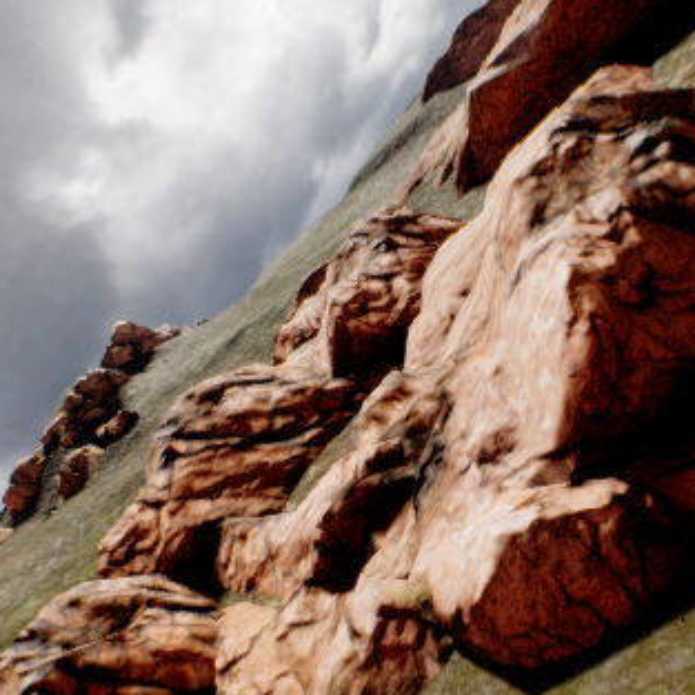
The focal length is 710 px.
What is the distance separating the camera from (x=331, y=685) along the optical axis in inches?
759

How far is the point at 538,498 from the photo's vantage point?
1647 centimetres

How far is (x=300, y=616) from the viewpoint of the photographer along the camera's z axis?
24194 millimetres

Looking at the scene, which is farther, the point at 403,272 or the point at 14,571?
the point at 14,571

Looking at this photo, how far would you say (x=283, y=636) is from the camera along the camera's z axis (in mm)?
23946

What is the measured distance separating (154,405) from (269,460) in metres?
47.7

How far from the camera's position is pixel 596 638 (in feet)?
46.7

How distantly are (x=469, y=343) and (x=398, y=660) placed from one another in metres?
11.5

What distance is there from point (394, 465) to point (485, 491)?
19.8 ft

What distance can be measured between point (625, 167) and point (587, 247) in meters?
3.78

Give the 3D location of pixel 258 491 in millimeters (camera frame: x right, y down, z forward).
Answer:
(-4451, 7575, 36167)

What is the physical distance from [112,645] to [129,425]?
5539 cm

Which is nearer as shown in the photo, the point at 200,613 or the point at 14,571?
the point at 200,613

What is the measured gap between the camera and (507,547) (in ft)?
51.8

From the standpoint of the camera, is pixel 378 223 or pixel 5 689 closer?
pixel 5 689

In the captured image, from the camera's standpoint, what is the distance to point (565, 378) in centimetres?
1635

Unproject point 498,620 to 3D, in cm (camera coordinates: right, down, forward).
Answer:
(349, 634, 1550)

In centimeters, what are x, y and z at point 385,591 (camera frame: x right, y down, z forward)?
(111, 708, 1963)

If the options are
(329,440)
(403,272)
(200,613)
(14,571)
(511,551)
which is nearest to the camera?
(511,551)

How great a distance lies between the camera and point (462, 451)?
71.6ft

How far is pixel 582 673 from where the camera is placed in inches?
548

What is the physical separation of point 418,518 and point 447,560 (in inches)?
188

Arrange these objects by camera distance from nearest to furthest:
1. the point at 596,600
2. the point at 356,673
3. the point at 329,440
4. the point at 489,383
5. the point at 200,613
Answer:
the point at 596,600, the point at 356,673, the point at 489,383, the point at 200,613, the point at 329,440
